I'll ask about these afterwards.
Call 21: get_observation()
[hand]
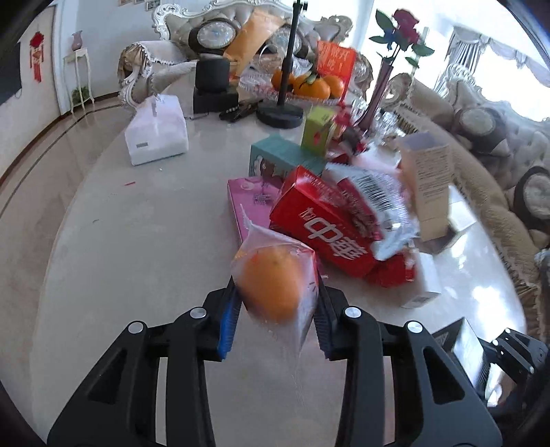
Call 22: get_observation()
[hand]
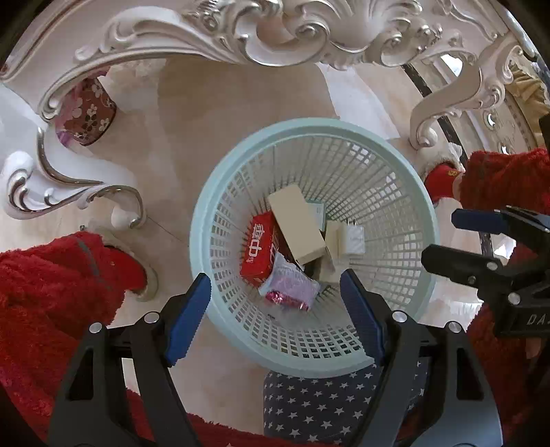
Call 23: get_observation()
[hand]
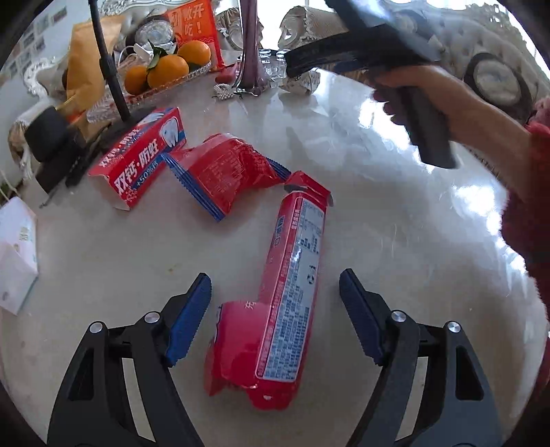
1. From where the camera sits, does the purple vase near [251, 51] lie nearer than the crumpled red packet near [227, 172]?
no
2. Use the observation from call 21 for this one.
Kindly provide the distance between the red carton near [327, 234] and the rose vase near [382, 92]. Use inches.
The distance from the red carton near [327, 234] to the rose vase near [382, 92] is 16.5 inches.
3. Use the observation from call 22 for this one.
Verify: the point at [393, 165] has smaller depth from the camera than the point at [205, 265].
no
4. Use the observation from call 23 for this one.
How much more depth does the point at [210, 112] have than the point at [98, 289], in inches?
With the point at [98, 289] set to zero depth, the point at [210, 112] sits at 5.5 inches.
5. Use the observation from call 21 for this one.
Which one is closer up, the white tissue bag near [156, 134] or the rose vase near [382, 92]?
Of the white tissue bag near [156, 134] and the rose vase near [382, 92], nearest the camera position is the white tissue bag.
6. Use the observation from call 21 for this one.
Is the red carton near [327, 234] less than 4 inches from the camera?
no
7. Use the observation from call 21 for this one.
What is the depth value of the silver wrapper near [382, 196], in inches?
The distance from the camera to the silver wrapper near [382, 196] is 5.3 inches.
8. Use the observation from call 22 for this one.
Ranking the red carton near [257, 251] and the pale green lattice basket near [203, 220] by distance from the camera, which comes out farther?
Of the two, the red carton near [257, 251] and the pale green lattice basket near [203, 220], the farther is the red carton.
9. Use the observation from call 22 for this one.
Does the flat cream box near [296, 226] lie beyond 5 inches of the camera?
yes
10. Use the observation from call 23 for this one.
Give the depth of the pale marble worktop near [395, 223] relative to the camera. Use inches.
The pale marble worktop near [395, 223] is at a depth of 5.5 inches.
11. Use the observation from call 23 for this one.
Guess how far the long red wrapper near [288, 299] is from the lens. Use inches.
The long red wrapper near [288, 299] sits 3.6 inches from the camera.
